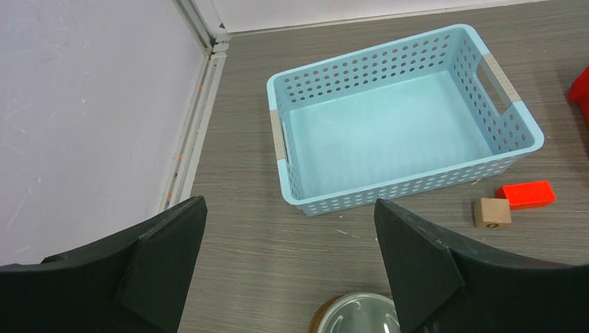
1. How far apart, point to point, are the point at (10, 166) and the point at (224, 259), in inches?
approx. 10.4 in
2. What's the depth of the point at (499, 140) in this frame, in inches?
approx. 15.2 in
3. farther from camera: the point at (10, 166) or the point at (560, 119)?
the point at (560, 119)
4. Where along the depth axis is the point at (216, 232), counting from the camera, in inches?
approx. 17.5 in
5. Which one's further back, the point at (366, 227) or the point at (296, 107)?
the point at (296, 107)
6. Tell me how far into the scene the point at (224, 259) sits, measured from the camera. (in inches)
approx. 16.7 in
